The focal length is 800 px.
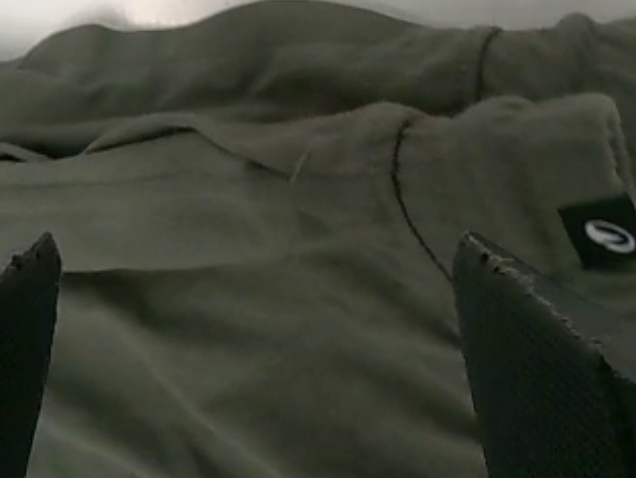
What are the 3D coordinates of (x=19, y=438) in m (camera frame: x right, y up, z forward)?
(-0.044, -0.029, 0.114)

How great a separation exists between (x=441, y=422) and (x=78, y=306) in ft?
0.509

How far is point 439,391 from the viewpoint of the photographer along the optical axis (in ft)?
0.895

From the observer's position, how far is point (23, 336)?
11.5cm

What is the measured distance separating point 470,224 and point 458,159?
0.016m

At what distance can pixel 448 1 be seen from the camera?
0.919 feet

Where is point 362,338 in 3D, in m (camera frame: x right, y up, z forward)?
(0.015, -0.034, 0.287)

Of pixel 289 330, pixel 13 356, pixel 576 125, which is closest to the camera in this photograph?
pixel 13 356

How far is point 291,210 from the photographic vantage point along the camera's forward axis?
21.7 cm

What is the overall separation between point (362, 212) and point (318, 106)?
0.083m

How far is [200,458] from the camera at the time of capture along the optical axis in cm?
32.0

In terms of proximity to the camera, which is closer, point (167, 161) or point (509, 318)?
point (509, 318)

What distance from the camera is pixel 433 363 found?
0.890ft

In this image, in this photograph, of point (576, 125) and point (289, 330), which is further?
point (289, 330)

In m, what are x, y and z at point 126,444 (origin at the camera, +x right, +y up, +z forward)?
(-0.081, -0.085, 0.331)

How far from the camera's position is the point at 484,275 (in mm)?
126

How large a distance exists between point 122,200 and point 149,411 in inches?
4.35

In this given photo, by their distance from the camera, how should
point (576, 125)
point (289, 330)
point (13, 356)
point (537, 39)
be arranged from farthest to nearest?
point (289, 330)
point (537, 39)
point (576, 125)
point (13, 356)

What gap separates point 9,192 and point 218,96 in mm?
89

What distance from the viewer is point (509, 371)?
0.116 m

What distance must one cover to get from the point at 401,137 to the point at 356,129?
14mm

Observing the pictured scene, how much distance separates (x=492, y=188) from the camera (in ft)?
0.602

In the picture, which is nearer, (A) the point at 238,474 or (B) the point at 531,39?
(B) the point at 531,39
